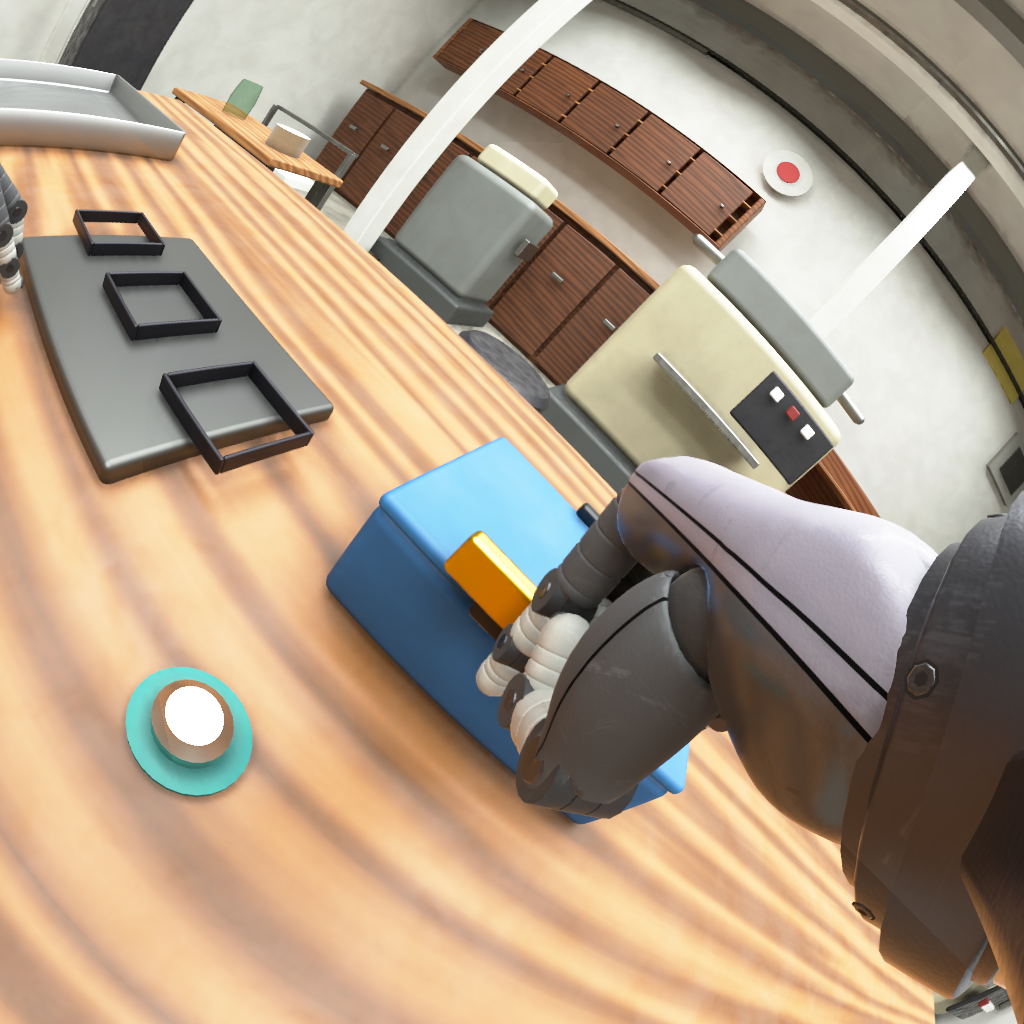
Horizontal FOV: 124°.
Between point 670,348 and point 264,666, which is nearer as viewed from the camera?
point 264,666

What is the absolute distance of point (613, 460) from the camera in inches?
111.78

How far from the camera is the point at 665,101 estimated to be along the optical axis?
335.1cm

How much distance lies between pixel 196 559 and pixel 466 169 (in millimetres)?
3680

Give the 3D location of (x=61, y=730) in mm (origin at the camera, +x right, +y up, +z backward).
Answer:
(-159, -77, -98)

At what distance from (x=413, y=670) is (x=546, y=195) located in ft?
11.877

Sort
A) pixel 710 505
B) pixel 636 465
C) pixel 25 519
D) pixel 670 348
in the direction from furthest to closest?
1. pixel 636 465
2. pixel 670 348
3. pixel 25 519
4. pixel 710 505

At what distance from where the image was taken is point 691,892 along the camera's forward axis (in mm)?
233

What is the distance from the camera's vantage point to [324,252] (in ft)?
1.766

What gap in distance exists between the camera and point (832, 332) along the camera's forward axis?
3.610 metres

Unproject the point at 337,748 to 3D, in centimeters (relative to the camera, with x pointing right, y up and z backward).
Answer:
(-7.6, -10.2, -17.7)

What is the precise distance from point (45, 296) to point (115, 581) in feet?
0.690

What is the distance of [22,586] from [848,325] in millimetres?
5200

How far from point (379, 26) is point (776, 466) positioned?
6.012 meters

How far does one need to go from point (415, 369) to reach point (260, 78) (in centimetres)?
541.6

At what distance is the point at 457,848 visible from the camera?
0.177 meters

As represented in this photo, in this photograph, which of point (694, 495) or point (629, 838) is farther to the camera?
point (629, 838)

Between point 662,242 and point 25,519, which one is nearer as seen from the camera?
point 25,519

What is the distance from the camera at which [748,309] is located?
2.463m

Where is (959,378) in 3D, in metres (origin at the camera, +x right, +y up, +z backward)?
(4.604, 1.373, -3.148)

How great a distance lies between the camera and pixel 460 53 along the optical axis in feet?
11.081

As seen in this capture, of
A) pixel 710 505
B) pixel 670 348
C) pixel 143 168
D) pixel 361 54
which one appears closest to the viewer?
pixel 710 505

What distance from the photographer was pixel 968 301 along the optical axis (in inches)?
110.05
